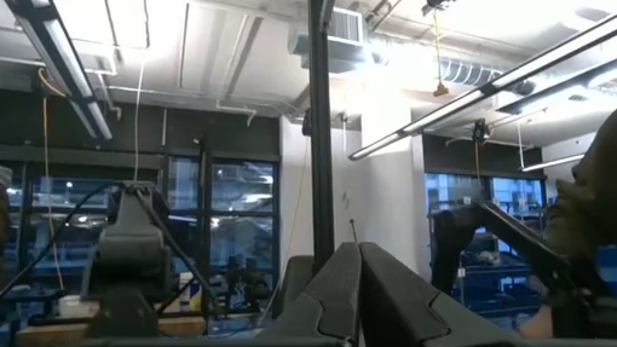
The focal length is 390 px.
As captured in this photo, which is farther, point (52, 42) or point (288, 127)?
point (288, 127)

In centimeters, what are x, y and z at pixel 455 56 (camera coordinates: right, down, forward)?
(126.5, -100.6, 334.5)

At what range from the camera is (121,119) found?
4577mm

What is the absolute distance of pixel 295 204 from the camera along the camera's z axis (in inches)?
186.92

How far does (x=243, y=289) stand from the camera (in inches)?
87.64

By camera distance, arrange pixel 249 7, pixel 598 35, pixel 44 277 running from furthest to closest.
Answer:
pixel 44 277
pixel 249 7
pixel 598 35

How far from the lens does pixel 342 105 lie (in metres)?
4.514

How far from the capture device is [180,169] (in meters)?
4.687

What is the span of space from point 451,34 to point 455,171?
7.403ft

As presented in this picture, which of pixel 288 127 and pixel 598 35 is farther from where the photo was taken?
pixel 288 127

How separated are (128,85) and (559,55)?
4.070 metres

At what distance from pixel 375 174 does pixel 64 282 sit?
11.217 feet

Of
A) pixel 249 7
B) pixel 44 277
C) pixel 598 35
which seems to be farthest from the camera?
pixel 44 277

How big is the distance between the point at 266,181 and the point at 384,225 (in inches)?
61.26

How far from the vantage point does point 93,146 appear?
4391mm

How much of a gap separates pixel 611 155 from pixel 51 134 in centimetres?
494.8

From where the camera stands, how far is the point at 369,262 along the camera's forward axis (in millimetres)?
89

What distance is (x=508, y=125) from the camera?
15.912 ft

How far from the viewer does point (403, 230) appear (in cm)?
446.0

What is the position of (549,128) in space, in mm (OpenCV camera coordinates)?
(3081, -572, 4851)

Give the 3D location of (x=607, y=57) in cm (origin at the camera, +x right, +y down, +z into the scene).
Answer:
(239.6, -93.0, 303.3)

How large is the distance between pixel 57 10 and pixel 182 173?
2.701 m

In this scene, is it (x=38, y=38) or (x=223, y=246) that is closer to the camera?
(x=38, y=38)
